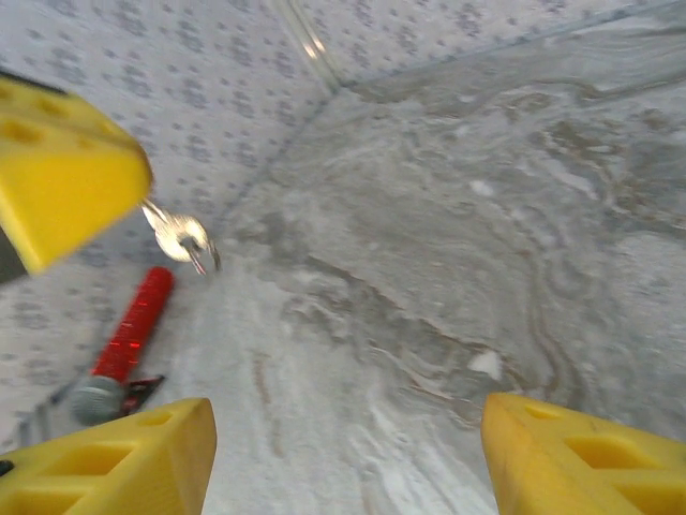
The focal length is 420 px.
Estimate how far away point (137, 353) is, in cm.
51.7
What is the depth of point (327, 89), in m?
0.833
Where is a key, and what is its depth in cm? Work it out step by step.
Pixel: (182, 236)
Edge pixels: (170, 256), (191, 216)
Span in pixels = √((191 - 170)² + (256 - 216)²) = 45 px
True span ≈ 1.5 cm
Depth = focal length · true span / span in pixels = 420 · 1.5 / 45 = 14.0 cm
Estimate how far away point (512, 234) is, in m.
0.326
